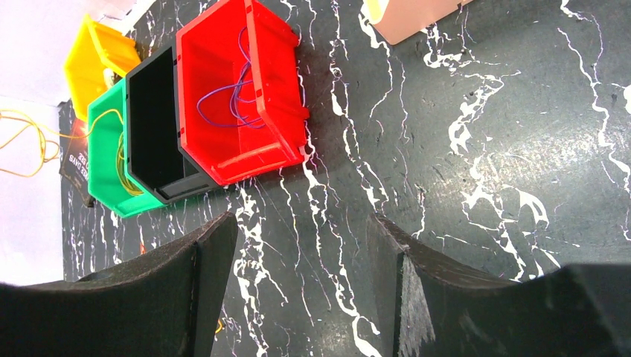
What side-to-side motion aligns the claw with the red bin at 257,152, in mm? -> 51 millimetres to the left.
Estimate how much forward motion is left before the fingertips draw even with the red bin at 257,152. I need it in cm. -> Approximately 15 centimetres.
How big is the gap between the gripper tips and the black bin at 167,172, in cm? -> Approximately 36 centimetres.
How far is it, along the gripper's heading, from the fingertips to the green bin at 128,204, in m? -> Approximately 0.20 metres.
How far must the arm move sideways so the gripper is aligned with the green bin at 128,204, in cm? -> 27 centimetres to the left.
